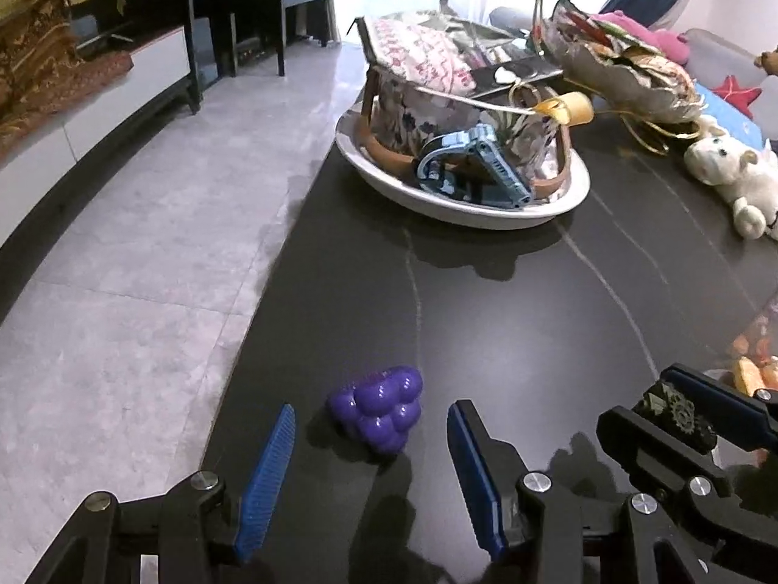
Pushing the white plate seen at (465,214) to the purple toy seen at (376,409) moves it, in depth from the camera, closer
The purple toy is the target; the vertical direction the white plate seen at (465,214) needs to travel in the image is down.
